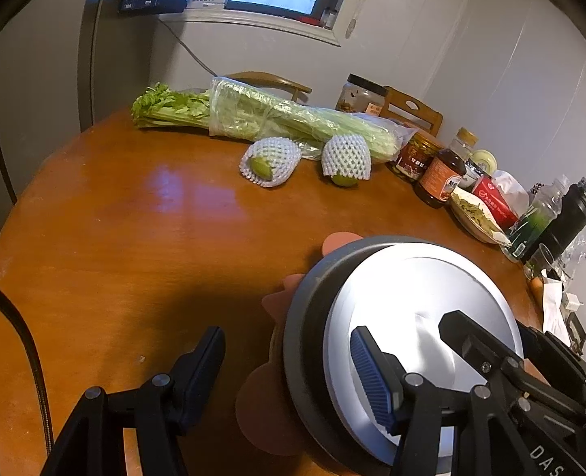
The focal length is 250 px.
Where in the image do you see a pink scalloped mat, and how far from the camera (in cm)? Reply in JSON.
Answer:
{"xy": [264, 404], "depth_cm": 9.3}

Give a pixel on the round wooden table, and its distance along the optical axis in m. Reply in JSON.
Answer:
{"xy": [129, 246], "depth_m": 0.168}

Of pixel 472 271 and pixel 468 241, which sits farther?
pixel 468 241

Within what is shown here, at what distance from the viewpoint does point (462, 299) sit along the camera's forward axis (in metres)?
0.12

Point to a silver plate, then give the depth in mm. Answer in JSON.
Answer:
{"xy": [406, 291], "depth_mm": 126}

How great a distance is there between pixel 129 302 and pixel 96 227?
88mm

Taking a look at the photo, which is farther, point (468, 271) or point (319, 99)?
point (319, 99)

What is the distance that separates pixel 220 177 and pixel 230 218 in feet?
0.22

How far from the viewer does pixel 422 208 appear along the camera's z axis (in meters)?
0.37

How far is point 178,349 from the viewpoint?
0.419 ft

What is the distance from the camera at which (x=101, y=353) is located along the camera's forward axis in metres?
0.11

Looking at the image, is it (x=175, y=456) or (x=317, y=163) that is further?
(x=317, y=163)

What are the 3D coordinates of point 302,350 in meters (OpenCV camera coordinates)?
(0.004, 0.047, 0.097)

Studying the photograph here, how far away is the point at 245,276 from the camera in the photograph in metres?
0.18

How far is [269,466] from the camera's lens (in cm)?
9.2

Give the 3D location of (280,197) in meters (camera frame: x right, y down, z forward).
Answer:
(-0.013, -0.043, 0.264)

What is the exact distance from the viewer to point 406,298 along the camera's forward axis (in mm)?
129

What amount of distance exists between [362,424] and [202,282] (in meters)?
0.14

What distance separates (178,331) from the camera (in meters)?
0.14

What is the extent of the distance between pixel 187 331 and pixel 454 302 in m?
0.17
